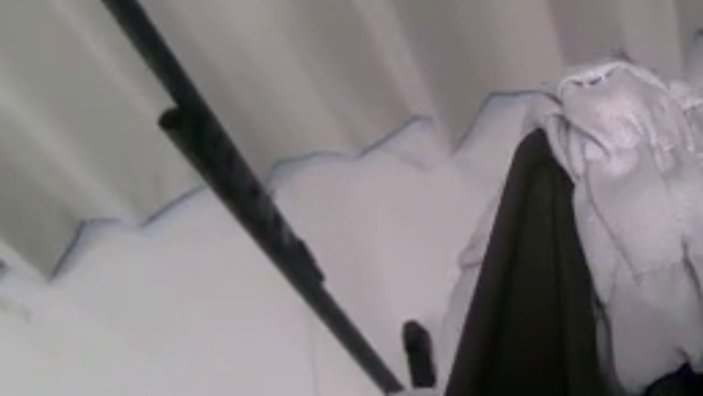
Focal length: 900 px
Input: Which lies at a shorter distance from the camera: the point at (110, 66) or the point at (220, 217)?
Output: The point at (110, 66).
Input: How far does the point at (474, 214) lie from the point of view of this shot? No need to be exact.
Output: 1.5 m.
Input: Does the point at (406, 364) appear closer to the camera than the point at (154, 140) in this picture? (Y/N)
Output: Y.
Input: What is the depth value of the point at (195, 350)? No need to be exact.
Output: 1.5 m.
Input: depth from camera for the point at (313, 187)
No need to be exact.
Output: 1.7 m.
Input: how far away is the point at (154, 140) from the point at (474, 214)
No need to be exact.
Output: 0.6 m.
